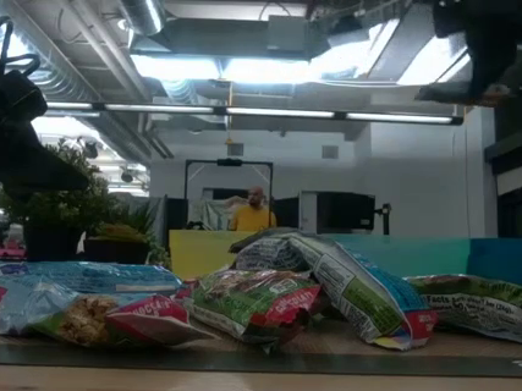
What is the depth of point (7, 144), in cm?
37.9
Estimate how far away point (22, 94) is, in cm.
40.8
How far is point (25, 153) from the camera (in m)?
0.401
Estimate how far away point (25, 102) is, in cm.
42.1
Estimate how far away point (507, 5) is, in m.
0.434
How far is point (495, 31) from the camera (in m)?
0.483
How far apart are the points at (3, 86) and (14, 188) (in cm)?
12.0
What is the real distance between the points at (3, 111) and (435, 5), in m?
0.531
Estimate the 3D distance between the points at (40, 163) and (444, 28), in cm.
53.9
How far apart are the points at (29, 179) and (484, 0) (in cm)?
52.2
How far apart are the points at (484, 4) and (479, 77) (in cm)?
9.7
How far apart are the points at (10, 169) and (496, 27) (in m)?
0.566
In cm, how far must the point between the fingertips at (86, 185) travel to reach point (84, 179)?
0.8
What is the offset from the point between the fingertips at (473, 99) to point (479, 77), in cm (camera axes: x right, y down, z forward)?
-0.3, -2.2, -2.1
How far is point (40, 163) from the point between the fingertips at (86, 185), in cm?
4.7
